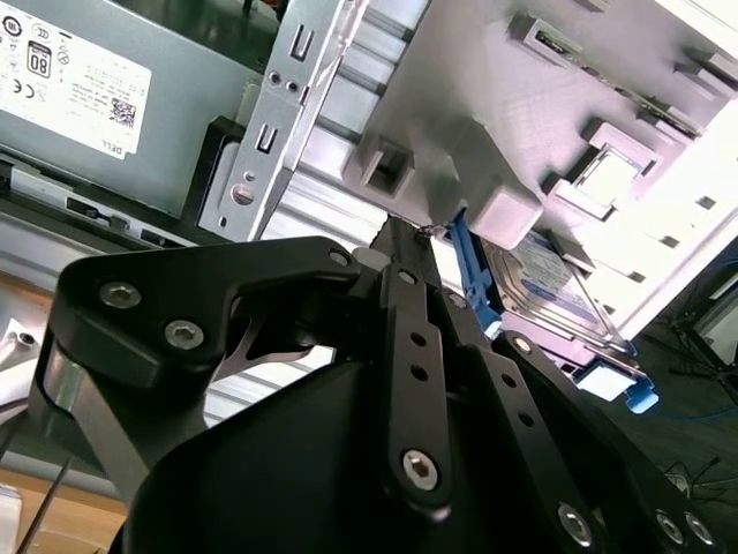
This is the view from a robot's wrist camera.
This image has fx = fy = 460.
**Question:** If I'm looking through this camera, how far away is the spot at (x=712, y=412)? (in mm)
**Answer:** 1610

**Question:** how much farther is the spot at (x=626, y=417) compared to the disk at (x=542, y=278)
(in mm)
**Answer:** 1336

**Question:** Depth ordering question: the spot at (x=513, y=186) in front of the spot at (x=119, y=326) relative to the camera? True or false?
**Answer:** False.

